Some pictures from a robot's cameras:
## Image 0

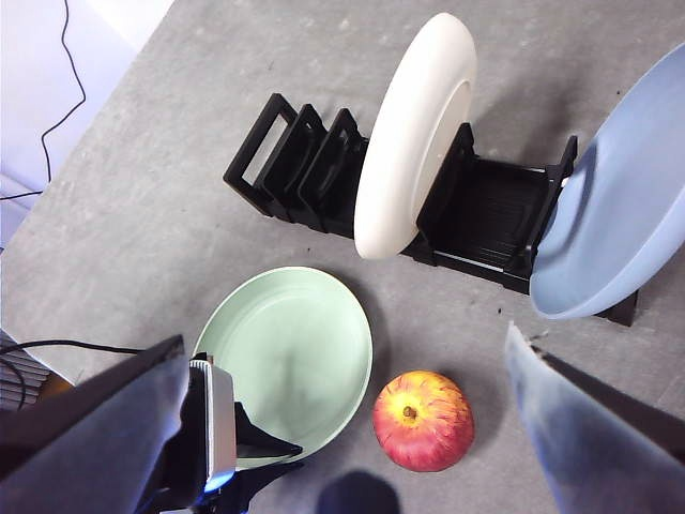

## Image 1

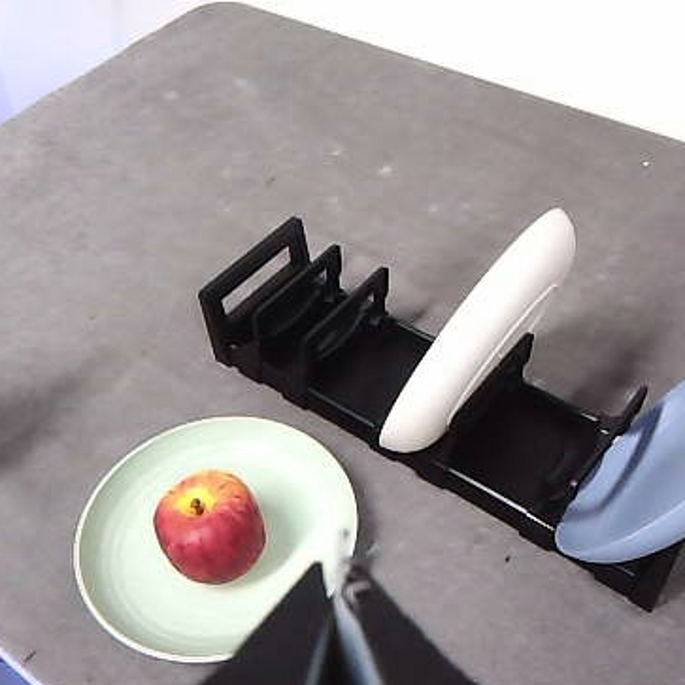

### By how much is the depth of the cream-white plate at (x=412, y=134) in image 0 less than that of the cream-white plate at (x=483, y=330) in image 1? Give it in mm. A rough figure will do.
185 mm.

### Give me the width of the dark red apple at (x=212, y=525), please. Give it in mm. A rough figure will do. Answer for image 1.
69 mm.

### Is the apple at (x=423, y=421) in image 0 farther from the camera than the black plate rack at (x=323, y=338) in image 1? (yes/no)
No.

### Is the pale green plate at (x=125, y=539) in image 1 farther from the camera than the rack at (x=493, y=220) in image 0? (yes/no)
Yes.

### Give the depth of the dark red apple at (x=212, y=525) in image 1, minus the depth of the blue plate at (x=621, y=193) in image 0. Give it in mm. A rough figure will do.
187 mm.

